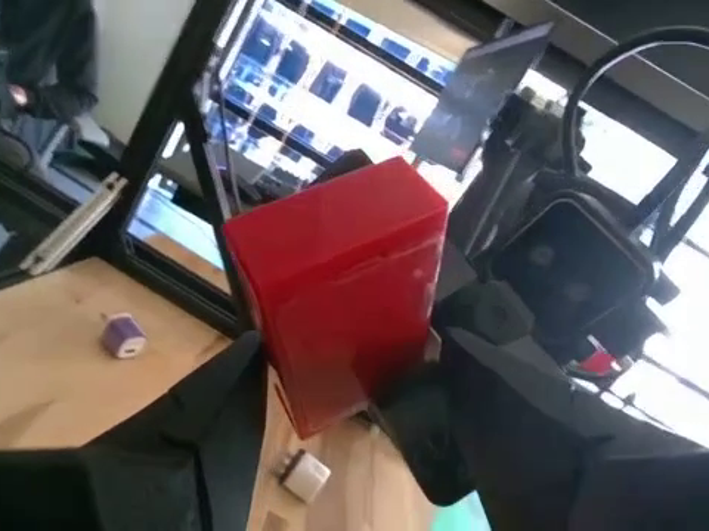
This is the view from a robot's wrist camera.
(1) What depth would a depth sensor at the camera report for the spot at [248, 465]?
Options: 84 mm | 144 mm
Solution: 84 mm
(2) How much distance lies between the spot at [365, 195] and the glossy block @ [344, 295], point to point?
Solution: 17 mm.
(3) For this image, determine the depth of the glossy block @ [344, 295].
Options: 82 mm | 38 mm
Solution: 82 mm
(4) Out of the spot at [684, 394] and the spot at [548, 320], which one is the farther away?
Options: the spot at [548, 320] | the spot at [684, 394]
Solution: the spot at [684, 394]
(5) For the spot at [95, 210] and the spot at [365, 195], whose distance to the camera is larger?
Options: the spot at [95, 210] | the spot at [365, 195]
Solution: the spot at [95, 210]
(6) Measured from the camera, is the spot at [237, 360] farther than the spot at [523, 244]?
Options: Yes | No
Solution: No
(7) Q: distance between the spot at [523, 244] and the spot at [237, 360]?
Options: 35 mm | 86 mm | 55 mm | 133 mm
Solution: 133 mm
